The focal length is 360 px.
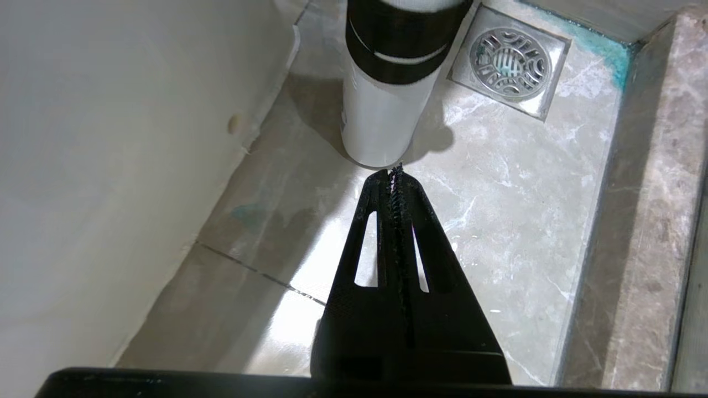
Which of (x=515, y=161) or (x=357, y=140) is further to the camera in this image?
(x=515, y=161)

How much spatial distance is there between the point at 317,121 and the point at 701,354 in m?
0.35

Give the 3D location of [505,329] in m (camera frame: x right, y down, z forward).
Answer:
(0.130, 0.109, 0.298)

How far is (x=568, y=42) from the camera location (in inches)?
15.08

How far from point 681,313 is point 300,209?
1.016 feet

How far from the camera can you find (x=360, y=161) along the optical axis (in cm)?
32.0

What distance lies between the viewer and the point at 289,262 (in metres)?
0.30

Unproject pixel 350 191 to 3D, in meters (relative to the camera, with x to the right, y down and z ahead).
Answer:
(-0.002, -0.009, 0.327)

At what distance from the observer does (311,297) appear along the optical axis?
0.973ft

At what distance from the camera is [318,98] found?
0.35m

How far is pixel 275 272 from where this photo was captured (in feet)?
0.98

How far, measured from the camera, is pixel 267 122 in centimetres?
33.9

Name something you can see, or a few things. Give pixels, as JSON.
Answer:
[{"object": "white cylinder", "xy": [381, 116]}]

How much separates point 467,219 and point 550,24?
251mm

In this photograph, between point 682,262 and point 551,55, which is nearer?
point 682,262

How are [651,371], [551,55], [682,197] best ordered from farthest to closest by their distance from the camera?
[551,55]
[682,197]
[651,371]

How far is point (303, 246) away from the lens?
30.8 cm

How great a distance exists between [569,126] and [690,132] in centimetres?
9.3
